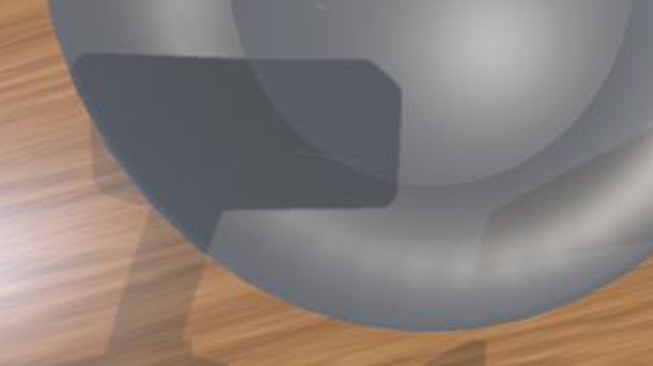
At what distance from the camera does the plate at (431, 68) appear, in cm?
~15.0 cm

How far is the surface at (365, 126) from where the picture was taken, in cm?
~15.6 cm

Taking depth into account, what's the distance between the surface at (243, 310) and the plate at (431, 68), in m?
~0.101 m

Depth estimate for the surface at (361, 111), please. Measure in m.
~0.156 m

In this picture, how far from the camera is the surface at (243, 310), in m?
~0.179 m

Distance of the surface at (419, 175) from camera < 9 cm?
Nope

